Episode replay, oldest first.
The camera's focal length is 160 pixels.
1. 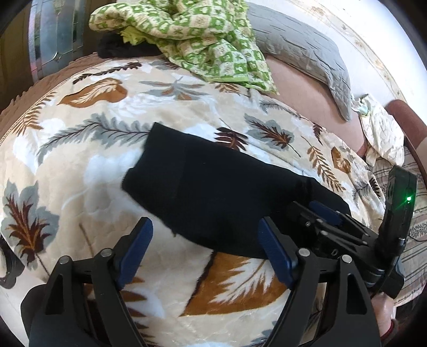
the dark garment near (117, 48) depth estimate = 14.1 in
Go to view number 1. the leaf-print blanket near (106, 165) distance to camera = 6.8 in
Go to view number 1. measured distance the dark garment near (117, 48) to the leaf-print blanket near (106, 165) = 18.5 in
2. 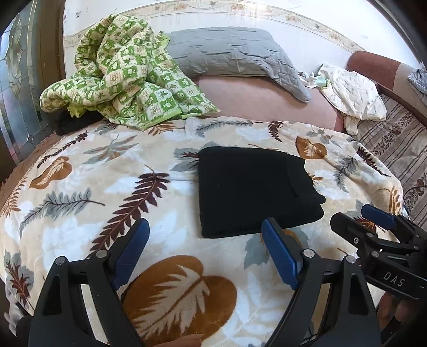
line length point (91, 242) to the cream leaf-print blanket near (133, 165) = 6.8 in
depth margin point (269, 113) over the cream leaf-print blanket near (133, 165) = 10.4 in
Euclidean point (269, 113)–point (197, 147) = 14.4 in
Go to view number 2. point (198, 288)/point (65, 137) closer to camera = point (198, 288)
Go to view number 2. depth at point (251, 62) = 17.6 in
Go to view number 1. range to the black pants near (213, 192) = 7.2 in
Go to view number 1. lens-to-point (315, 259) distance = 2.4 in
